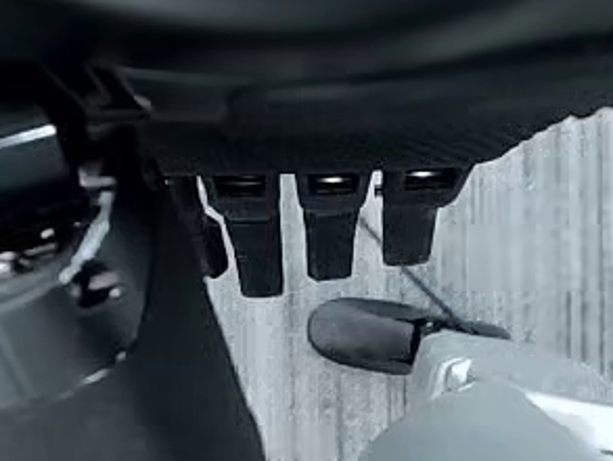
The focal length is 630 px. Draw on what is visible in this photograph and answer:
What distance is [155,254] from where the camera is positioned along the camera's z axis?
6.1 centimetres

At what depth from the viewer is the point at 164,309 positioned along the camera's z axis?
0.062 meters

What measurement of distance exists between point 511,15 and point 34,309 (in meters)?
0.044

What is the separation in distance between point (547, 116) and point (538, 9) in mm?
14

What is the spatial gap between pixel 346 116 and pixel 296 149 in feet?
0.035

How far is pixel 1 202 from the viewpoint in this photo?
0.058 meters

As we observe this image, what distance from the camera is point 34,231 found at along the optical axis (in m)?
0.060

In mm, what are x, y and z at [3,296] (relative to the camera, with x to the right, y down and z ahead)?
(-27, 6, 54)

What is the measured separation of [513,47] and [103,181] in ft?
0.116

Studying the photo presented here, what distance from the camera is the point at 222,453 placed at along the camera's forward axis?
6.9 centimetres

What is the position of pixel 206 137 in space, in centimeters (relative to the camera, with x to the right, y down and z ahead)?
(-1.0, -0.9, 6.4)

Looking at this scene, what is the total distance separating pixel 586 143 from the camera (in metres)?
0.578

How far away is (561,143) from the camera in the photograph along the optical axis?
58.1cm

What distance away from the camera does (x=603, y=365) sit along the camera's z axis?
542 mm

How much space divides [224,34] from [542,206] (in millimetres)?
565

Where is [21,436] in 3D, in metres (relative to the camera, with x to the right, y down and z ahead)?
(-0.028, 0.020, 0.058)

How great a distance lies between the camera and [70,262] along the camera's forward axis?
55 mm
